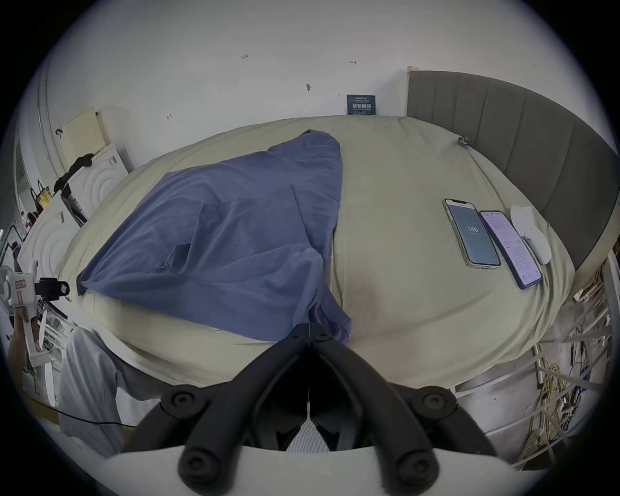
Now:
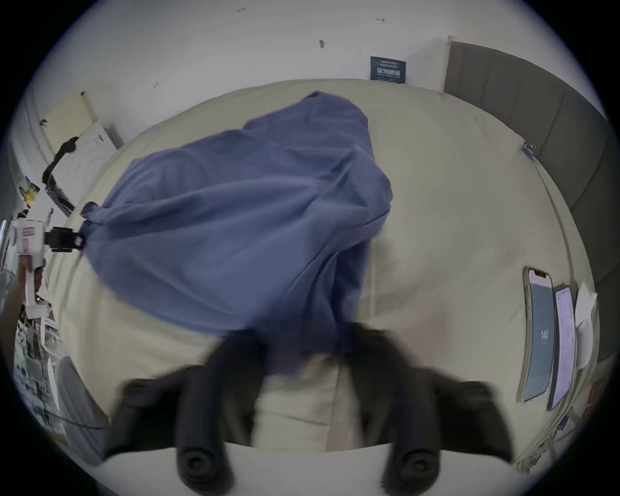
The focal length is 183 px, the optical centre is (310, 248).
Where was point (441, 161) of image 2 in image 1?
[383, 160]
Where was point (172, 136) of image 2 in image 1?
[201, 157]
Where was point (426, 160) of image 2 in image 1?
[373, 160]
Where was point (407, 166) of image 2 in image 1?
[361, 164]
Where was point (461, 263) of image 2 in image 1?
[390, 196]
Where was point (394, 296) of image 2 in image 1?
[354, 206]
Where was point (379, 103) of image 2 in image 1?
[350, 133]
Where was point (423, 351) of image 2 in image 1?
[373, 224]
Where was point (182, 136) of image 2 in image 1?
[212, 157]
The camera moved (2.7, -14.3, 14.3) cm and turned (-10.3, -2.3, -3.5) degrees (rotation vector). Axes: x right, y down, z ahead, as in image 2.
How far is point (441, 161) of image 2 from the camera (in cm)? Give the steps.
In image 1: (383, 160)
Lens distortion: too large to triangulate
Depth ≈ 18.2 cm
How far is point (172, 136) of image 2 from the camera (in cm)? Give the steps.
In image 1: (201, 157)
Lens distortion: too large to triangulate
Depth ≈ 36.7 cm
